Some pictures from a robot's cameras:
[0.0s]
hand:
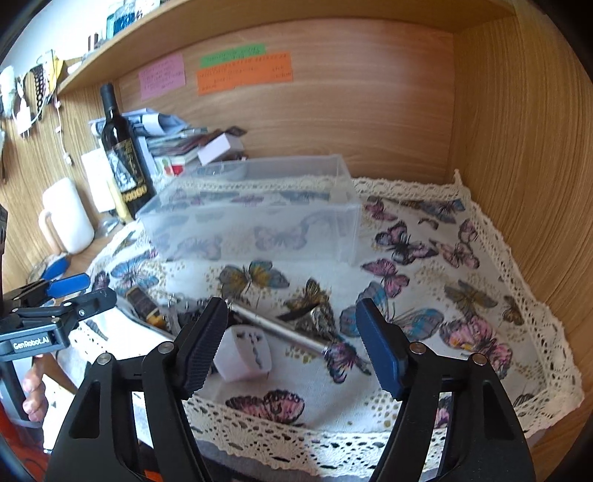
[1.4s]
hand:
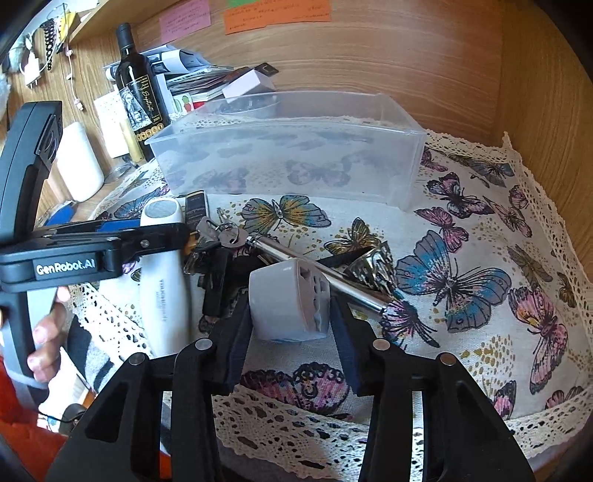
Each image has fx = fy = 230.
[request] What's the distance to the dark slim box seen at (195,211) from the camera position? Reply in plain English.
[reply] The dark slim box seen at (195,211) sits 7.8 in from the camera.
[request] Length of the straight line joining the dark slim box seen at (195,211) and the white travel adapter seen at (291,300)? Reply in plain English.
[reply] The estimated distance from the white travel adapter seen at (291,300) to the dark slim box seen at (195,211) is 5.7 in.
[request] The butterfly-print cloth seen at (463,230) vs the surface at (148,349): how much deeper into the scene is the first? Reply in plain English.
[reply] Behind the surface at (148,349), at a greater camera distance, sits the butterfly-print cloth seen at (463,230), by 1.9 in.
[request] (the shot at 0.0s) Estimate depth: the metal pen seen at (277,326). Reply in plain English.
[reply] The distance from the camera to the metal pen seen at (277,326) is 7.2 in.
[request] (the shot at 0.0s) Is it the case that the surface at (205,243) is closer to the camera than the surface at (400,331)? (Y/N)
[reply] N
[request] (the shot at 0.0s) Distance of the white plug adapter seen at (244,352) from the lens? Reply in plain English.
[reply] Looking through the camera, the white plug adapter seen at (244,352) is about 5.6 in away.
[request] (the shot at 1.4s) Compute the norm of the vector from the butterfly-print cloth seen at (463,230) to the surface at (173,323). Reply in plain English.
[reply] From the butterfly-print cloth seen at (463,230) to the surface at (173,323) it is 9.3 in.
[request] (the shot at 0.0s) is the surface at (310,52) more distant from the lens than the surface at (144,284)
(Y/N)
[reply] Y
